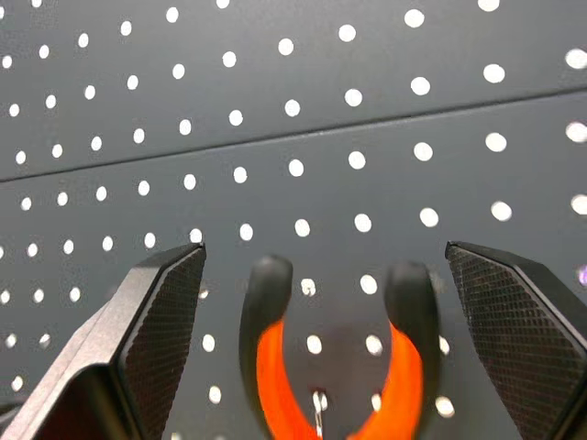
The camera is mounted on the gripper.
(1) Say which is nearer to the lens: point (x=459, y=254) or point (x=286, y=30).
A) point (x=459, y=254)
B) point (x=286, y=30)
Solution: A
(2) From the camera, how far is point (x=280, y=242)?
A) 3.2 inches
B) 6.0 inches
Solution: B
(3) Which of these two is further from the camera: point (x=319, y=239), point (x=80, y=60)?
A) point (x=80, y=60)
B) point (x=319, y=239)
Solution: A
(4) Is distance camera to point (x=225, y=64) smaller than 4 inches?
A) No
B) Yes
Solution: A
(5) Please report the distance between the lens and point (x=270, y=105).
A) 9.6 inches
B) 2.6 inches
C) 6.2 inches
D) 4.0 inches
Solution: C
